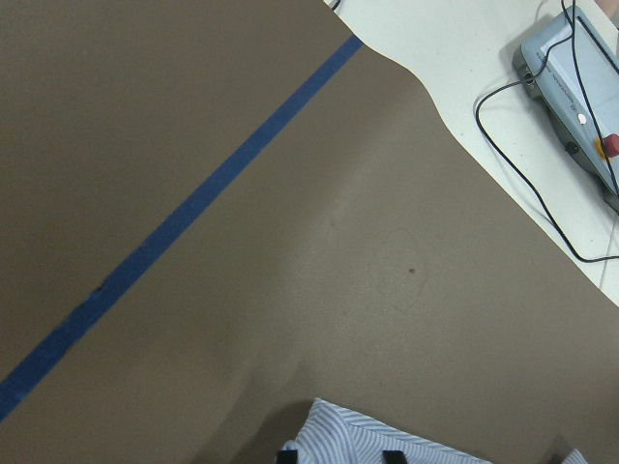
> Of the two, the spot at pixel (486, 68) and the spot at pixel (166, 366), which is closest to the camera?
the spot at pixel (166, 366)
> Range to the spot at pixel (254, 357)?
21.4 cm
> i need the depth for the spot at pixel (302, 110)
27.4 cm
